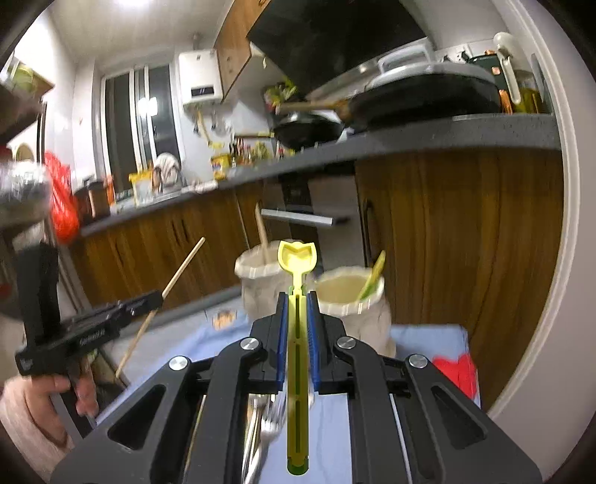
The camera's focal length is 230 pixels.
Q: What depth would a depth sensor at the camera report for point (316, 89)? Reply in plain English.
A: Somewhere near 44.1 inches.
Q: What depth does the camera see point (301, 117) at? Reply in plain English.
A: 37.8 inches or so.
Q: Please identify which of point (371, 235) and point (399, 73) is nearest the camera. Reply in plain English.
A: Point (399, 73).
